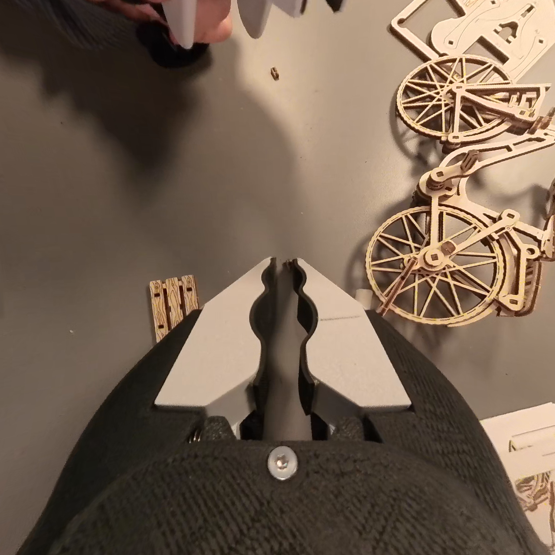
### please estimate depth for the point at x=6, y=455
[meters] Use a full sentence.
The point at x=6, y=455 is at a depth of 0.137m.

### Depth to the point at x=93, y=312, please. [meters] Use a full sentence.
The point at x=93, y=312 is at a depth of 0.150m.

### Of the two, the point at x=215, y=186 and the point at x=390, y=451, which one is farther back? Use a full sentence.
Given the point at x=215, y=186 and the point at x=390, y=451, the farther one from the lens is the point at x=215, y=186.

### Which has the larger distance to the camera, the point at x=182, y=336 or the point at x=85, y=328? Use a full sentence.
Comparing the point at x=182, y=336 with the point at x=85, y=328, the object at greater depth is the point at x=85, y=328.

